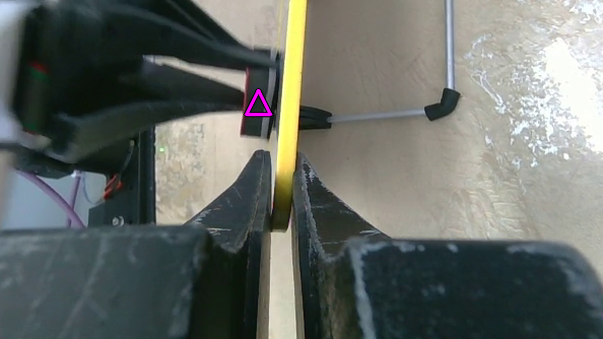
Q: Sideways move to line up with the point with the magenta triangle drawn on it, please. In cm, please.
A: left 1.3 centimeters
